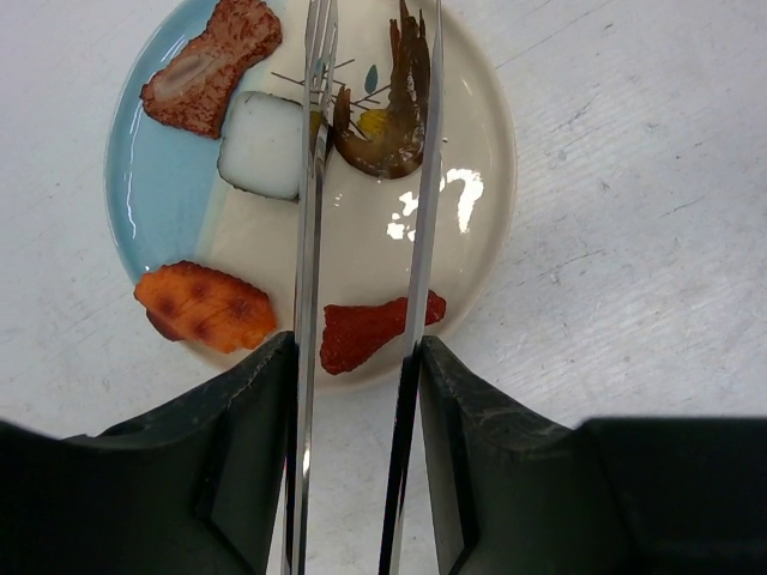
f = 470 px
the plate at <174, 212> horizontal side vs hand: left
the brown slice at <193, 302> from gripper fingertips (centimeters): 11.4
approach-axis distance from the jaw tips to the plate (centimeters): 10.7
